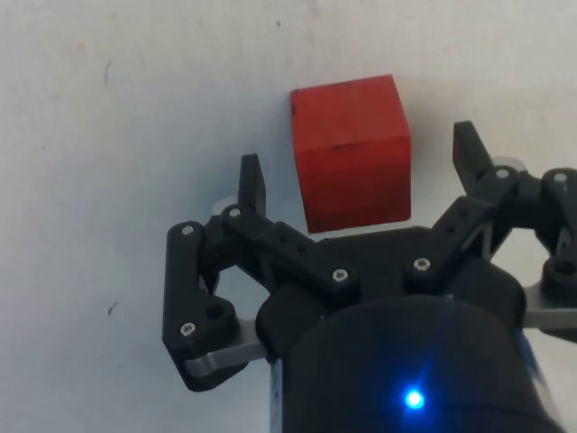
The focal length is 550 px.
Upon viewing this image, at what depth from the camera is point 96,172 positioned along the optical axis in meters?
0.29

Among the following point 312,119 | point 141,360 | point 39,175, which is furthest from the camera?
point 141,360

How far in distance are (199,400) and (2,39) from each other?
31.0 centimetres

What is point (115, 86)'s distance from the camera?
258 mm

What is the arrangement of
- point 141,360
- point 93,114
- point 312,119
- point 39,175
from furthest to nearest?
point 141,360, point 39,175, point 93,114, point 312,119

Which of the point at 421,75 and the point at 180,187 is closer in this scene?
the point at 421,75

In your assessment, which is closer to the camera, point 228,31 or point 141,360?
point 228,31

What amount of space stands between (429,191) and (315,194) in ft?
0.31

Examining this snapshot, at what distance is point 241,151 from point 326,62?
0.209ft

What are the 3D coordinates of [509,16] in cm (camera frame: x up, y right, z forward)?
(9.2, 9.7, 24.3)

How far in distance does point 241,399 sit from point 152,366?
0.08m

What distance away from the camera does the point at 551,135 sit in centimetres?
28.6

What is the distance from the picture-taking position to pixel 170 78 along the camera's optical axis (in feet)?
0.84

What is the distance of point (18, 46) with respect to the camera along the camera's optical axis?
24.4 centimetres

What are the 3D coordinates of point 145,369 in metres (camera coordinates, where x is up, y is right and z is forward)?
(-0.108, -0.109, 0.416)

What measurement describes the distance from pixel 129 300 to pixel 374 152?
0.21 m

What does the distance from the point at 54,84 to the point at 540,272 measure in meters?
0.30

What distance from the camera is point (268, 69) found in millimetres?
255

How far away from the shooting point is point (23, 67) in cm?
25.0

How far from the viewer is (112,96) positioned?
262mm

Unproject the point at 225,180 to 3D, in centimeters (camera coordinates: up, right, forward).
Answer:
(2.5, -3.5, 29.8)

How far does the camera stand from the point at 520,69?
26.0cm

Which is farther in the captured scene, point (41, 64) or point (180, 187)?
point (180, 187)
